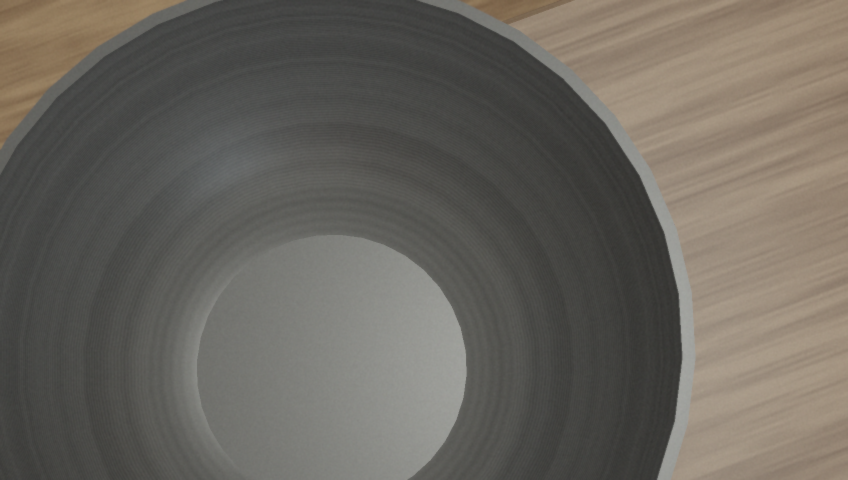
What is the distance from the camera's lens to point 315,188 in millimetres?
539

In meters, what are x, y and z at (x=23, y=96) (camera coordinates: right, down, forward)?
(-0.285, -0.102, 1.446)

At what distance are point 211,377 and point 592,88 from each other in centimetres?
12.8

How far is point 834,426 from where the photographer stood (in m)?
0.533

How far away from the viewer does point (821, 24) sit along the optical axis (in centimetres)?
55.2

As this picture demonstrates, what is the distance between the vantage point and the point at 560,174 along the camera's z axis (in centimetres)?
51.0

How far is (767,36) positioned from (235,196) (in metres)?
0.150

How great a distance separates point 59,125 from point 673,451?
0.166 meters

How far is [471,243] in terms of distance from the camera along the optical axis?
21.05 inches

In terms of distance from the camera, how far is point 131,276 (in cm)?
52.8

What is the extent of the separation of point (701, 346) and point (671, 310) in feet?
0.203

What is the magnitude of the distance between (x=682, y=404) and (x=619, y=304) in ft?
0.142

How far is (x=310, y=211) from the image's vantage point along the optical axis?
53.9cm

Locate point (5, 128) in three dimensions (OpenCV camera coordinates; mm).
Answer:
(-297, -79, 1442)

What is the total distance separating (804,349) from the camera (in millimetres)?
537

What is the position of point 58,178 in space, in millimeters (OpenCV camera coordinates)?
(-90, -15, 503)

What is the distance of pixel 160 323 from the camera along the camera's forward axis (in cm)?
53.3

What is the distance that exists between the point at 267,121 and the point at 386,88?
0.107 feet
